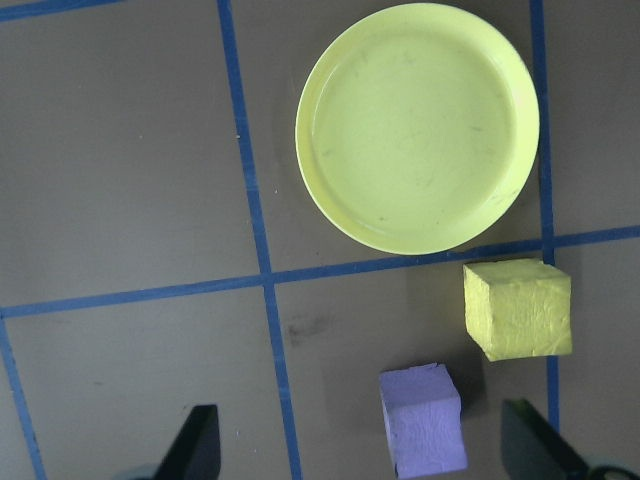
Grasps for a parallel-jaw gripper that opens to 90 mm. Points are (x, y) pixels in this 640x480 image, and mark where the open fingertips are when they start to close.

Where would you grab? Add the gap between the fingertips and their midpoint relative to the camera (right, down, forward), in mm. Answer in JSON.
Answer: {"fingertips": [[465, 337], [558, 266]], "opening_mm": 90, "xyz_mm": [148, 50, 364]}

